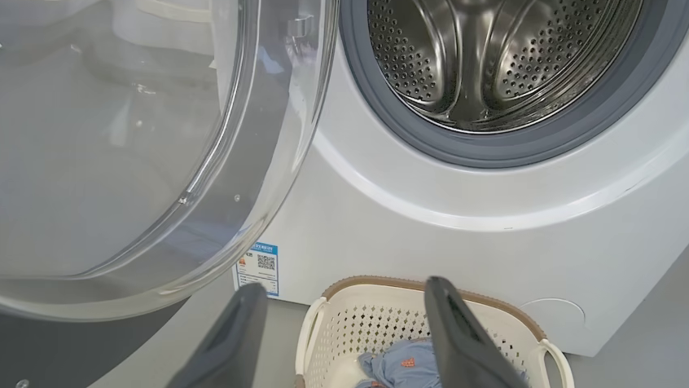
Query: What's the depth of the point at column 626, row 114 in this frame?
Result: 39.8cm
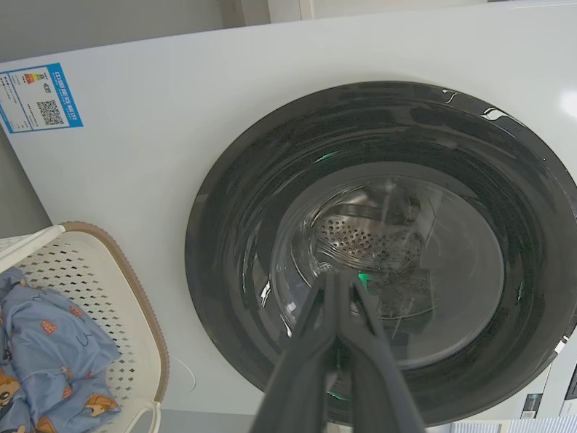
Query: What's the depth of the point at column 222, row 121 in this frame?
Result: 37.3cm
